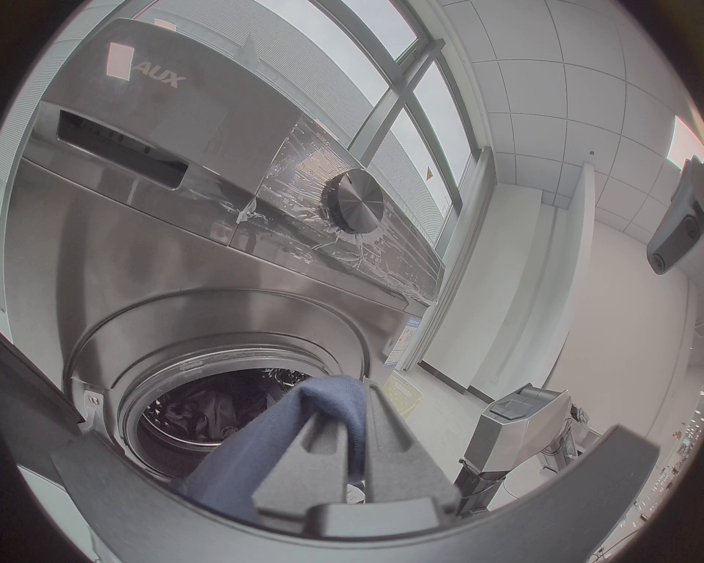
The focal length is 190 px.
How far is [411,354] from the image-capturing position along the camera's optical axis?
194.5 centimetres

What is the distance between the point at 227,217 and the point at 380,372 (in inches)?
14.02

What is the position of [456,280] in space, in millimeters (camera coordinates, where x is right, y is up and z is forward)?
(1233, 2, 2058)

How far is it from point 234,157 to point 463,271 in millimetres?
2508

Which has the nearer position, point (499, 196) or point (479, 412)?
point (479, 412)

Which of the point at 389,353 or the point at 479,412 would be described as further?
the point at 479,412

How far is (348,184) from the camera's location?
14.9 centimetres

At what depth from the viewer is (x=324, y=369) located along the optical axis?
9.47 inches

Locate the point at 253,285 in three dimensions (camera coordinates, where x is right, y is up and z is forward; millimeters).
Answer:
(-77, -4, 141)

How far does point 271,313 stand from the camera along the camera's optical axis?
0.169m

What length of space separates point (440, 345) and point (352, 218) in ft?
8.184

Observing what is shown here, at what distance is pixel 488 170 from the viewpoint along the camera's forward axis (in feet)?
6.065

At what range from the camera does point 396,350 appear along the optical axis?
13.93 inches

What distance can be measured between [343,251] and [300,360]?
0.134 m

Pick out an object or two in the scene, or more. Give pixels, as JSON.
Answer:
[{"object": "pinched cloth", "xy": [293, 419]}]

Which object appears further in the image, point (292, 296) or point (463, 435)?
point (463, 435)

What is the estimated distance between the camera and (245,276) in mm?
134

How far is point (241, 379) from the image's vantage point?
16.42 inches
